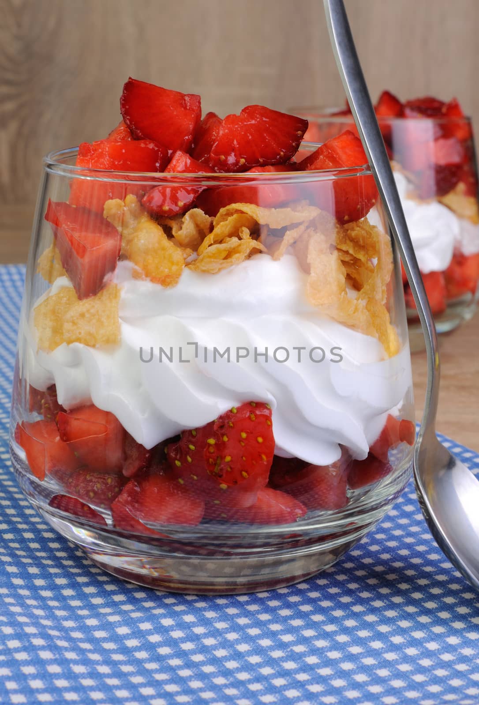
Could a parallel gripper set to 5.8 cm close around the red strawberry at (x=227, y=455)?
Answer:
yes
Using depth, how far is the red strawberry at (x=227, y=455) from the whipped cream layer at (x=242, y=379)?
Answer:
~1.7 cm
Next: overall length of the whipped cream layer at (x=242, y=379).
Answer:
Around 8.6 cm, longest side.
Tell me the width of the layered parfait dessert at (x=212, y=325) in the real world.
Answer:
8.6 cm
Give the 3D distance separating the golden corn flake at (x=145, y=242) and the layered parfait dessert at (x=212, y=325).
Answer:
I'd say 2.4 cm.
